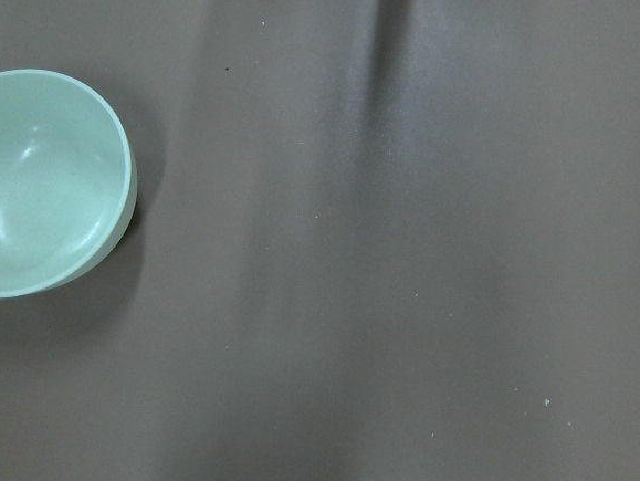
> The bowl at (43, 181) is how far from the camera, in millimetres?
343 millimetres.
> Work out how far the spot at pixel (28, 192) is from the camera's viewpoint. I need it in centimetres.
34.1 centimetres.
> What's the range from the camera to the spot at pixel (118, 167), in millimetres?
334 millimetres.
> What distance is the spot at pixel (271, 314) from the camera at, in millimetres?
327 millimetres.
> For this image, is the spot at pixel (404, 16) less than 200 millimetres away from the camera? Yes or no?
No.
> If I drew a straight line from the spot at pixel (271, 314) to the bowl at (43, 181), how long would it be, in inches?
6.9 inches.
